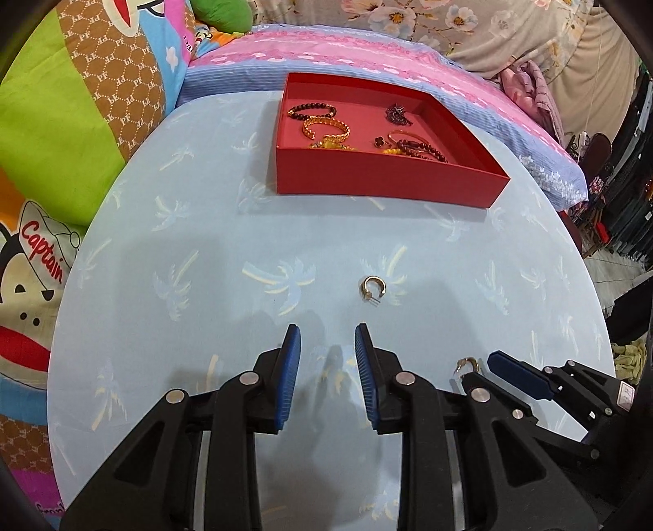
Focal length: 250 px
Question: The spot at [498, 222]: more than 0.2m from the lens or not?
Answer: Yes.

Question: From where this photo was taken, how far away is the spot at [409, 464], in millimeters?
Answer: It's about 44mm away.

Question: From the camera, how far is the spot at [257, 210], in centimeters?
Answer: I'd say 20.2cm.

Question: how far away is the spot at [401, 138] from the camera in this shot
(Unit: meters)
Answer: Estimated at 0.303m.

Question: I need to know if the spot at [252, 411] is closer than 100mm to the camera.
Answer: Yes.

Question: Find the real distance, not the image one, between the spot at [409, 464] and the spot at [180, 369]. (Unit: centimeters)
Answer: The distance is about 14.2cm.

